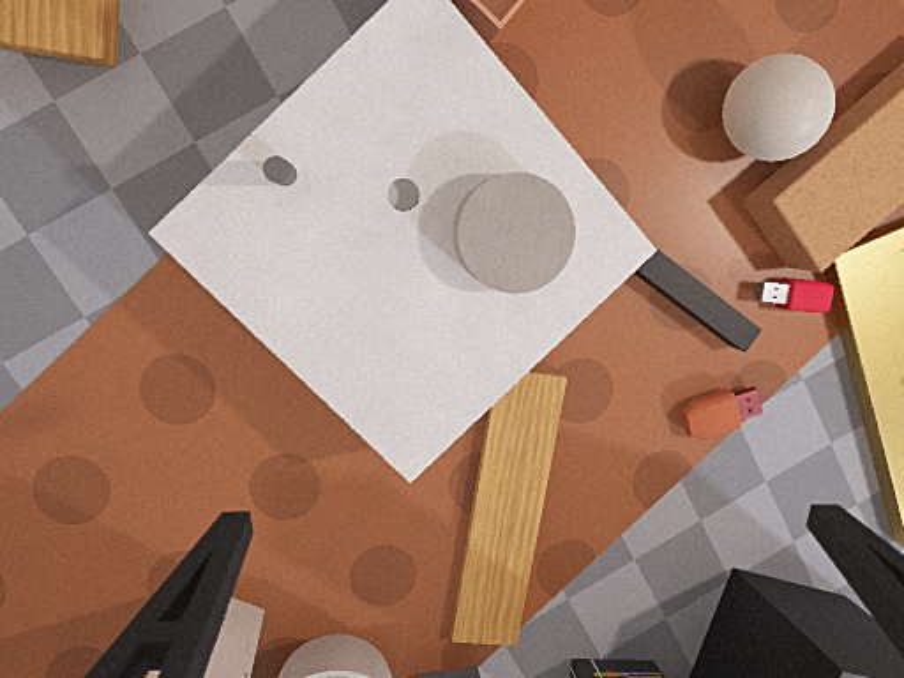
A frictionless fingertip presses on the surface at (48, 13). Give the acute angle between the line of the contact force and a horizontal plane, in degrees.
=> approx. 90°
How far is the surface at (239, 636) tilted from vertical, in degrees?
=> approx. 0°
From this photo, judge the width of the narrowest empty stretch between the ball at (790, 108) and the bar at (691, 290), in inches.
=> approx. 1.9 inches
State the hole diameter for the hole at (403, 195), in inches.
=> approx. 0.4 inches
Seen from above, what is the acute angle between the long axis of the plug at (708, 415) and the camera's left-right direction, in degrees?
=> approx. 16°
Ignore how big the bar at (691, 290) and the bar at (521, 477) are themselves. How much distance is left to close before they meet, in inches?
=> approx. 2.1 inches
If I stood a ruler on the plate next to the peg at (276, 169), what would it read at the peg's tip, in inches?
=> approx. 1.1 inches
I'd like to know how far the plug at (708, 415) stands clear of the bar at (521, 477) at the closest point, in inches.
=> approx. 2.2 inches
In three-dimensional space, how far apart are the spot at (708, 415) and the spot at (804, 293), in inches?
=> approx. 2.6 inches
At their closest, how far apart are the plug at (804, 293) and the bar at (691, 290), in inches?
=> approx. 0.4 inches
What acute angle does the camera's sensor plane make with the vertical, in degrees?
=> approx. 77°
